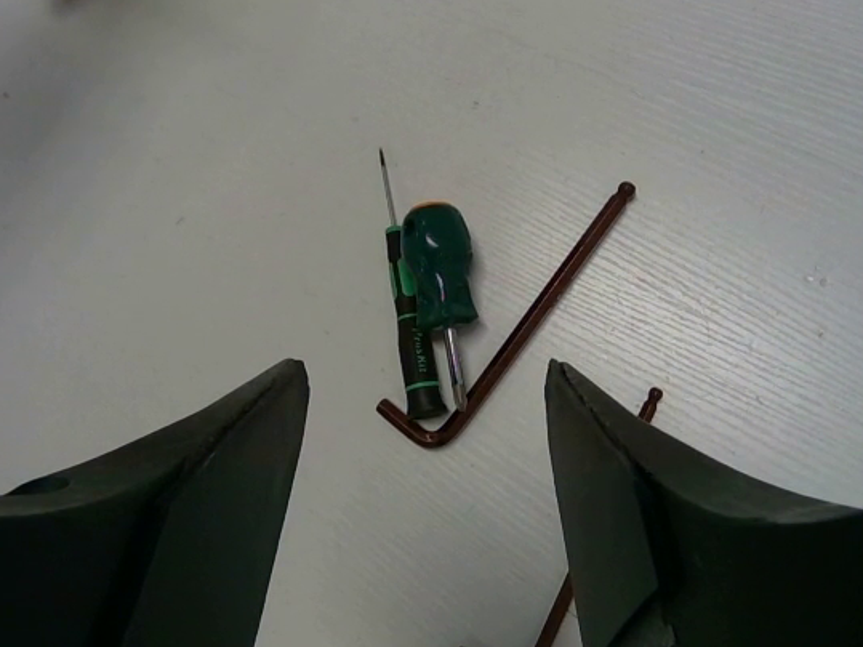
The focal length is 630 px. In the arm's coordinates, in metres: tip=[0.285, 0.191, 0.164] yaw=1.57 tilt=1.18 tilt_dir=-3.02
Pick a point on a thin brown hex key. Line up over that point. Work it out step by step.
Thin brown hex key: pixel (453, 426)
Spot straight below the gripper: (532, 429)
Error right in the picture ≈ -0.037 m
Error up in the picture ≈ 0.001 m
Picture right, in the arm's axes = (cos(yaw), sin(yaw)) = (cos(1.57), sin(1.57)) = (0.001, 1.000)
Picture up, in the arm's axes = (-sin(yaw), cos(yaw)) = (-1.000, 0.001)
Move = error right · picture right + error up · picture up = -0.037 · (0.001, 1.000) + 0.001 · (-1.000, 0.001) = (-0.001, -0.037) m
Target = tip + move = (0.285, 0.191) + (-0.001, -0.037) = (0.284, 0.154) m
Distance to move = √((-0.001)² + (-0.037)²) = 0.037 m
Lined up already (within 0.02 m)? 0.037 ≥ 0.02, so no
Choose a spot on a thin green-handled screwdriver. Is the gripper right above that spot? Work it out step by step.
Thin green-handled screwdriver: pixel (425, 402)
Spot straight below the gripper: (532, 429)
Error right in the picture ≈ -0.047 m
Error up in the picture ≈ 0.011 m
Picture right, in the arm's axes = (cos(yaw), sin(yaw)) = (cos(1.57), sin(1.57)) = (0.001, 1.000)
Picture up, in the arm's axes = (-sin(yaw), cos(yaw)) = (-1.000, 0.001)
Move = error right · picture right + error up · picture up = -0.047 · (0.001, 1.000) + 0.011 · (-1.000, 0.001) = (-0.011, -0.047) m
Target = tip + move = (0.285, 0.191) + (-0.011, -0.047) = (0.274, 0.144) m
Distance to move = √((-0.011)² + (-0.047)²) = 0.048 m
Lined up (within 0.02 m)? 0.048 ≥ 0.02, so no
